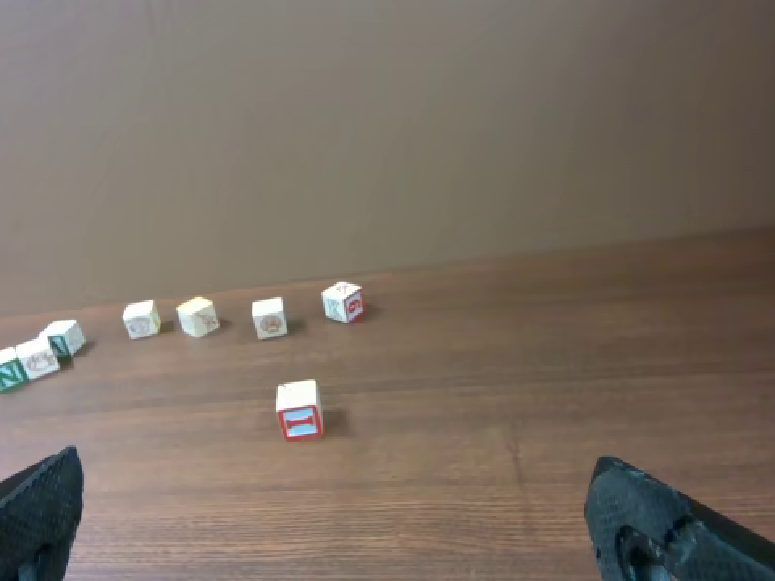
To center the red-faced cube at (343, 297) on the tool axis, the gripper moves 0.005m right and 0.151m down.
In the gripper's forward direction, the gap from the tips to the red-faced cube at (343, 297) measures 0.396m.
